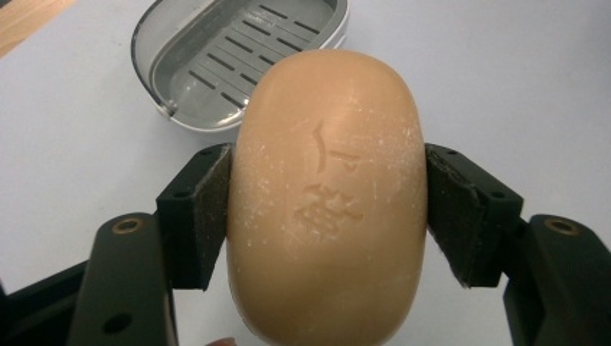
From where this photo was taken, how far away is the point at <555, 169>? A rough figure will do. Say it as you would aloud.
twenty-one centimetres
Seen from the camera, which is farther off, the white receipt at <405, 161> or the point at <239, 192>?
not in view
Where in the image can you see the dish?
<238, 61>
